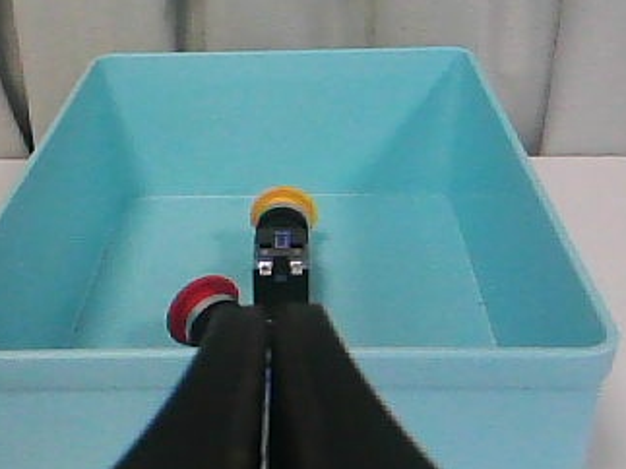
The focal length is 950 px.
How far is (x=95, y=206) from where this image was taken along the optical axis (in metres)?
0.557

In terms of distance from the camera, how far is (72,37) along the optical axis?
63.7 cm

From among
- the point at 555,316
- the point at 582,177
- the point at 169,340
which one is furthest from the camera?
the point at 582,177

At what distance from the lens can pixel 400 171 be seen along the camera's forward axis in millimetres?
627

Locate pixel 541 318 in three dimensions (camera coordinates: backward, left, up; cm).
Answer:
(-41.4, -9.7, -3.5)

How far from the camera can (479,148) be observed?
0.541 meters

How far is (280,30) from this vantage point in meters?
0.637

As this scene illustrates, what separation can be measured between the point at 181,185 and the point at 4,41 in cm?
16.9

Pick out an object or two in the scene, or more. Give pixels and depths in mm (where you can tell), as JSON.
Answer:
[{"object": "boxed red button", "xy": [200, 307]}, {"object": "box", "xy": [18, 398], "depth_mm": 333}]

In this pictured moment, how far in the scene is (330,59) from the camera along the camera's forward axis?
58.7 centimetres

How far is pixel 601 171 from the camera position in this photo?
66.8 centimetres

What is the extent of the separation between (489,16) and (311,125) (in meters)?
0.138

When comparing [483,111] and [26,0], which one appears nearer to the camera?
[483,111]

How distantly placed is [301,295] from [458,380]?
7.16 inches

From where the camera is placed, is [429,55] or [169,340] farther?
[429,55]

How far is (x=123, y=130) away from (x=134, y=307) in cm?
13.9

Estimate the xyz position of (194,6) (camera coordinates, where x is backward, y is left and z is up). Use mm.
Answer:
(-641, 81, 157)

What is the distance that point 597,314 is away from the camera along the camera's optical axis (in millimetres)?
344
